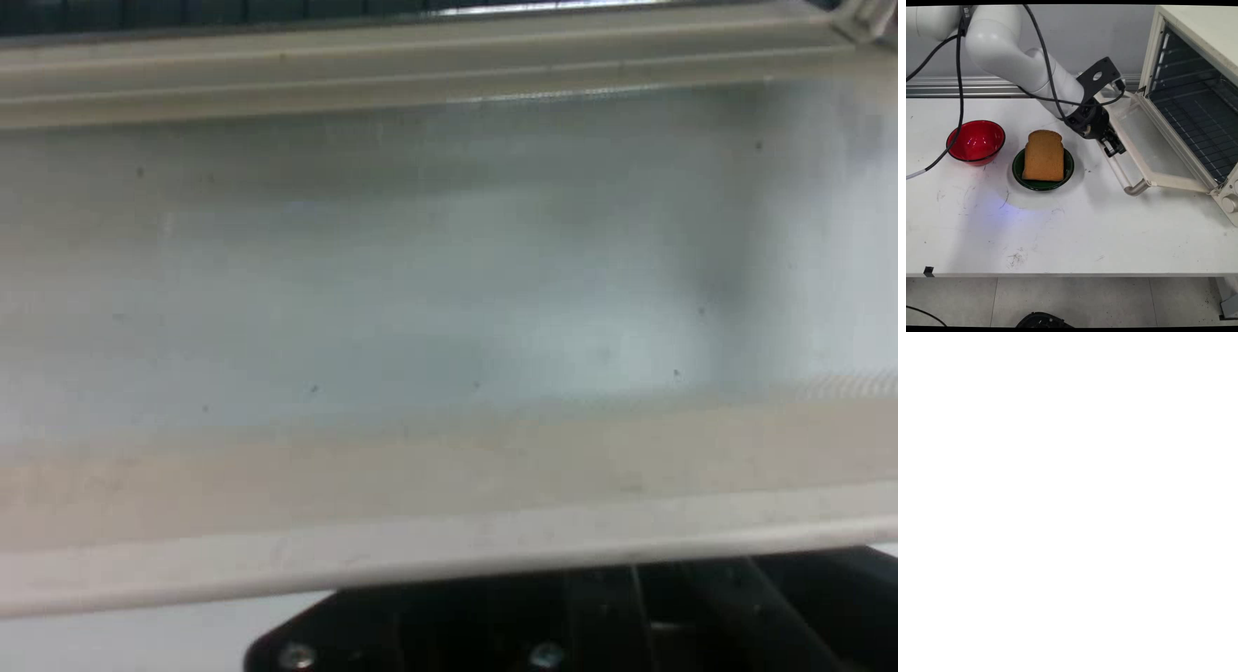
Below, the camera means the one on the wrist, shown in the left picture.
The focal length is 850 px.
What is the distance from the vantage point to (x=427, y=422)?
0.31m

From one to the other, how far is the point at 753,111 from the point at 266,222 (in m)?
0.21

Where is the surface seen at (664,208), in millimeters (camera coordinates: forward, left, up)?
(343, -86, 51)

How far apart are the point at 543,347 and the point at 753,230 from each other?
99mm

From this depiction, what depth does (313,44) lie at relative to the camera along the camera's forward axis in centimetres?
32.1

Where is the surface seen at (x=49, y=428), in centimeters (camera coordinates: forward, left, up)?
(31.0, 14.5, -3.4)

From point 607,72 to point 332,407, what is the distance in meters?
0.17

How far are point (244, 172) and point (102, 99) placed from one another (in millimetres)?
60

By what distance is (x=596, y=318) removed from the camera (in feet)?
1.07

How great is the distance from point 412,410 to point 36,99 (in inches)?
7.43

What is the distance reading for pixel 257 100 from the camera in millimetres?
342

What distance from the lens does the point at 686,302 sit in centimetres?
32.8

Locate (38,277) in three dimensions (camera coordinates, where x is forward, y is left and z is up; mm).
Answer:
(332, 159, 22)

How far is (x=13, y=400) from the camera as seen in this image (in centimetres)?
31.3

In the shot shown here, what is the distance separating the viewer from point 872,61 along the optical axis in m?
0.35

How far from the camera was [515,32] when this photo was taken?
321mm

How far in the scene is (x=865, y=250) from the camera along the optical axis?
337mm

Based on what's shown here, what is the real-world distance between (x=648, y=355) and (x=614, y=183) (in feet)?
0.25
